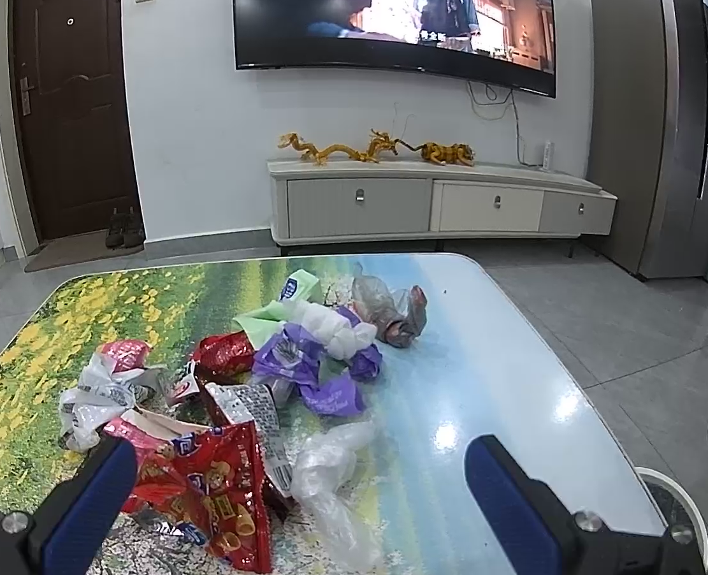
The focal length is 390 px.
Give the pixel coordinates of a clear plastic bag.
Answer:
(330, 478)

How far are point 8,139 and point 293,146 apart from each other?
183.8 cm

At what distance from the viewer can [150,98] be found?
135.9 centimetres

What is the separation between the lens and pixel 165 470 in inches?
5.55

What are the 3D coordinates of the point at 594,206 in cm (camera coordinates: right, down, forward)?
(128.7, -45.3, 177.3)

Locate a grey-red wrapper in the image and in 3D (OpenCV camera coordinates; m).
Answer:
(394, 309), at (0.036, 0.019, 0.348)

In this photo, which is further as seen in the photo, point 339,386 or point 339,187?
point 339,187

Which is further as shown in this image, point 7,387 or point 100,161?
point 100,161

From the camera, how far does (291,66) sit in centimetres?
138.6

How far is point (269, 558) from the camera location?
163 mm

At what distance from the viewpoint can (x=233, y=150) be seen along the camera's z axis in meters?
1.558

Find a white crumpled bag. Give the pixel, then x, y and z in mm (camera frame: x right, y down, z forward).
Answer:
(97, 401), at (-166, 73, 208)

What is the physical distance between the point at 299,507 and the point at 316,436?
0.144 ft

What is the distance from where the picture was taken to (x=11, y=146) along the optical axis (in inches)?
62.27

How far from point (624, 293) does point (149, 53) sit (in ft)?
7.816

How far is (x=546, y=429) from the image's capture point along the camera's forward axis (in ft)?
0.846

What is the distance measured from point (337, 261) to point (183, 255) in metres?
1.417

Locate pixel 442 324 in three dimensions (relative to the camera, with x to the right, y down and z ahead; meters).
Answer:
(0.088, 0.035, 0.381)

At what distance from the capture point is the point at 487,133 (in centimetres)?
177.6

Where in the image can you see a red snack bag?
[212,487]

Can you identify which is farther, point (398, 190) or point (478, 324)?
point (398, 190)
